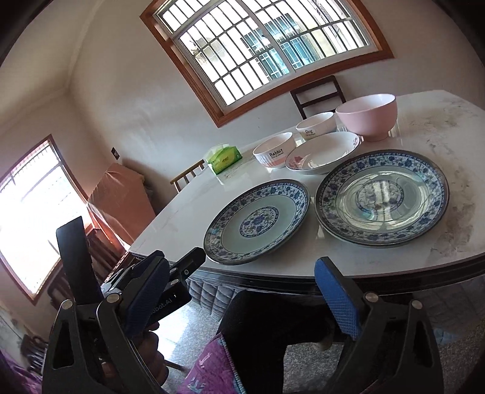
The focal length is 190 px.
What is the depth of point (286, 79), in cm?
114.0
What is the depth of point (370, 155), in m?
0.249
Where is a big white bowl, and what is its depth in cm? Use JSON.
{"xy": [272, 153], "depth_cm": 41.5}
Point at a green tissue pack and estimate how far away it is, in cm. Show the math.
Location: (226, 155)
Edges: (208, 165), (235, 147)
Size in the image = √((235 - 208)² + (165 - 147)²) = 32 px
True size ≈ 13.3 cm
Distance from the camera = focal length × true size / size in the image = 190 × 13.3 / 32 = 79.0 cm
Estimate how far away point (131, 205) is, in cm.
209.3
